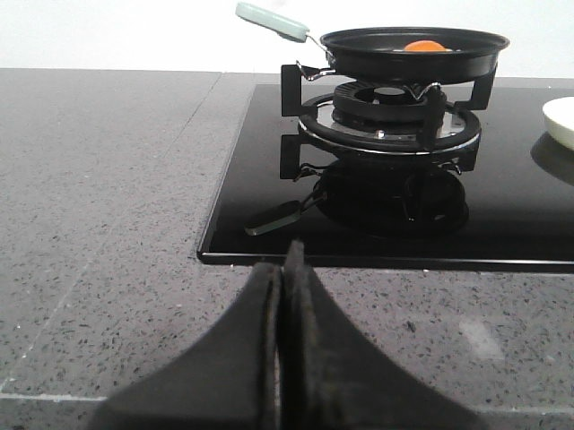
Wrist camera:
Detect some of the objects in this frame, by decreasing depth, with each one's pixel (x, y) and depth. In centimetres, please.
orange round food: [418, 46]; 41.3 cm
black frying pan: [327, 46]; 37.7 cm

